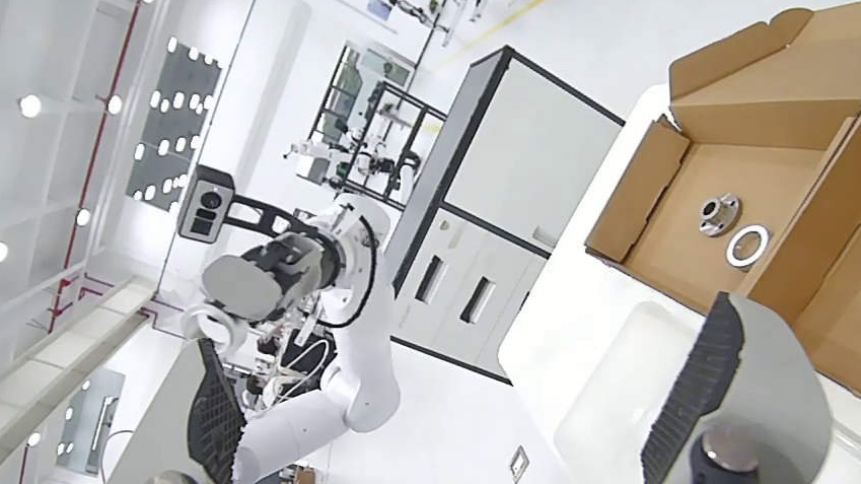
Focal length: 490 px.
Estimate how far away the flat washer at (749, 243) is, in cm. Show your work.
Actual size ≈ 5.4 cm
Edge pixels: (732, 266), (762, 226)
Apparent size = √((762 − 732)² + (266 − 226)²) = 50 px
Depth = focal length × actual size / apparent size = 490 × 5.4 / 50 = 52.9 cm
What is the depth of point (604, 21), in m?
3.193
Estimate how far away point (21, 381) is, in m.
4.682
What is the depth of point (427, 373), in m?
4.288
